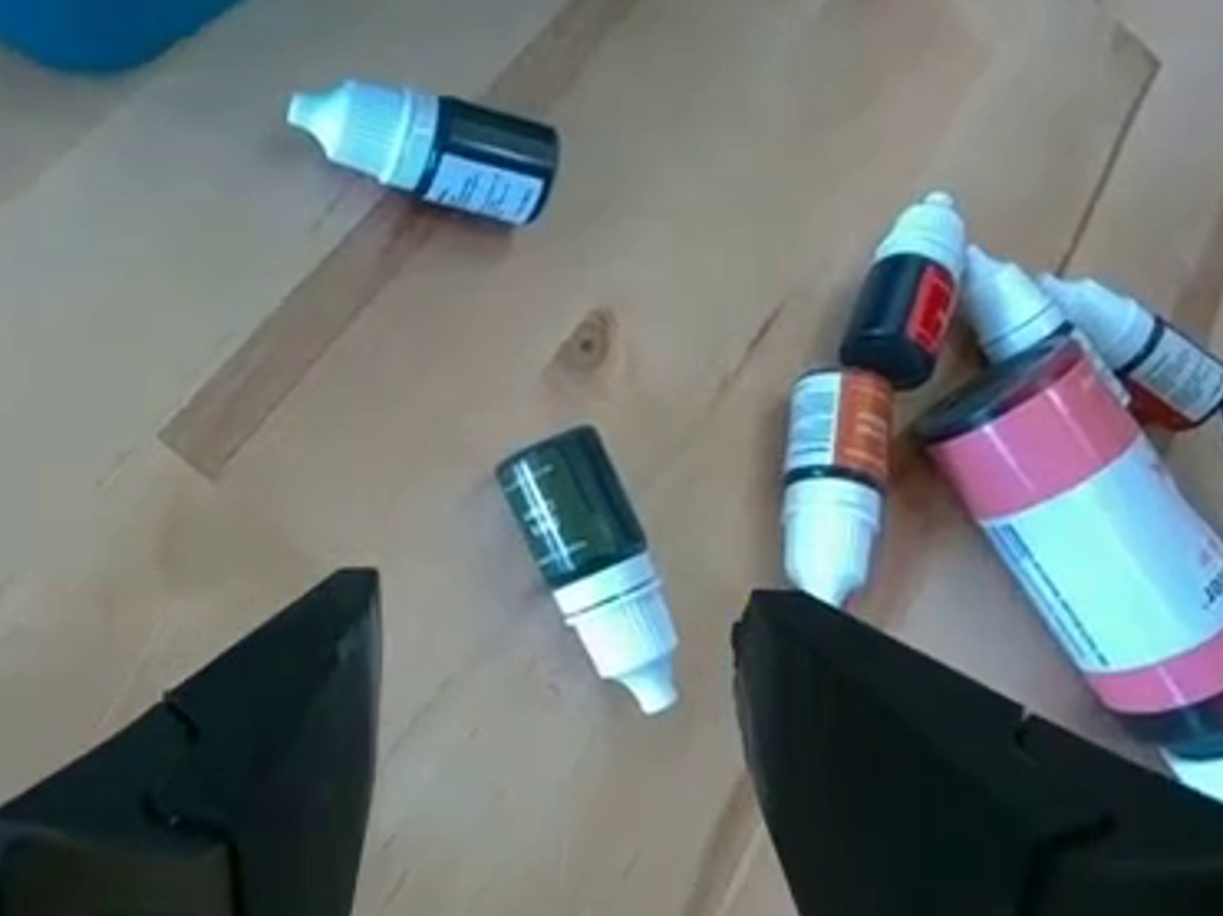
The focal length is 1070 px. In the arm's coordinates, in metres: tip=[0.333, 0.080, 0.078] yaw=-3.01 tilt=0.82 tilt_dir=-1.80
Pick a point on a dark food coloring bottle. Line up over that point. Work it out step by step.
Dark food coloring bottle: pixel (436, 146)
Spot straight below the gripper: (377, 721)
Gap right in the image ≈ -0.001 m
Gap up in the image ≈ 0.095 m
Image right, in the arm's axes = (cos(yaw), sin(yaw)) = (cos(-3.01), sin(-3.01)) = (-0.991, -0.131)
Image up, in the arm's axes = (-sin(yaw), cos(yaw)) = (0.131, -0.991)
Move = gap right × image right + gap up × image up = -0.001 × (-0.991, -0.131) + 0.095 × (0.131, -0.991) = (0.013, -0.094) m
Goal = tip + move = (0.333, 0.080) + (0.013, -0.094) = (0.346, -0.014) m
Length of the move = √(0.013² + (-0.094)²) = 0.095 m
Lined up already (within 0.02 m)? 0.095 ≥ 0.02, so no
